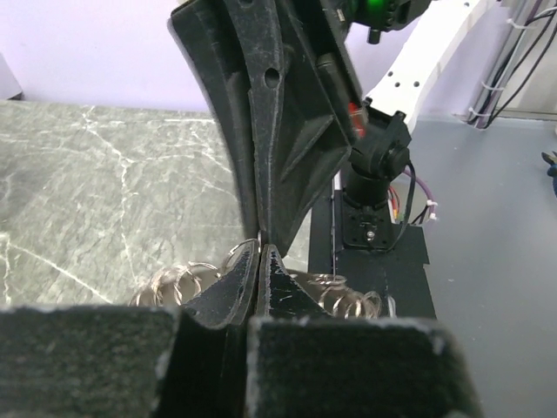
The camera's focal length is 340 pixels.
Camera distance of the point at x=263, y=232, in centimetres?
Around 15.5 centimetres.
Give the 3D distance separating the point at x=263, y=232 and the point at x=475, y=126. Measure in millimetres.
Around 690 millimetres.
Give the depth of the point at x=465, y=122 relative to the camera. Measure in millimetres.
Around 693 millimetres.
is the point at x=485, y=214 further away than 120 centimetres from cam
Nope.
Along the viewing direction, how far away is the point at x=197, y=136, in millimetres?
Around 653 millimetres.
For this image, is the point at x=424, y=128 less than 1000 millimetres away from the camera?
Yep.
